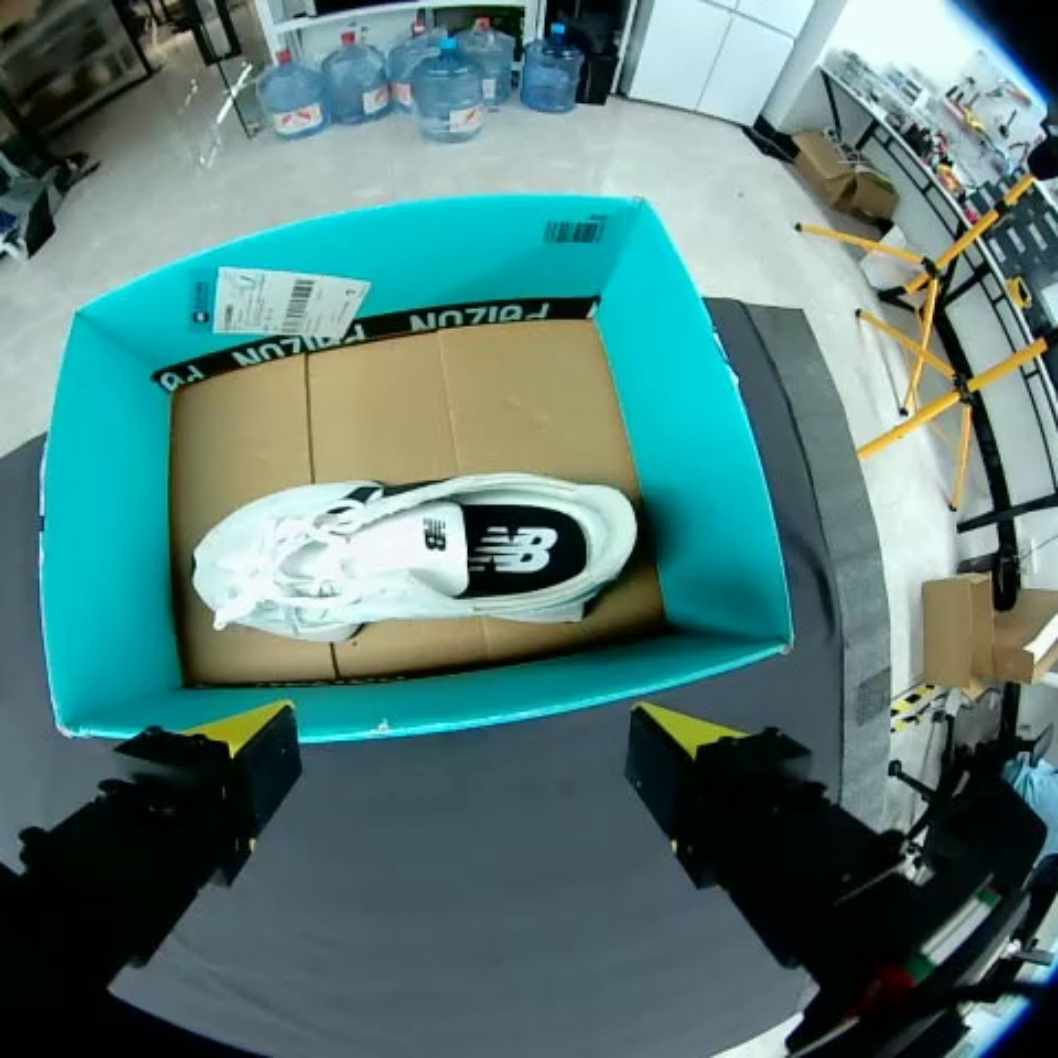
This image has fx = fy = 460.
A gripper closing on the white sneaker near x=311, y=560 needs an opening of about 7.3 cm.
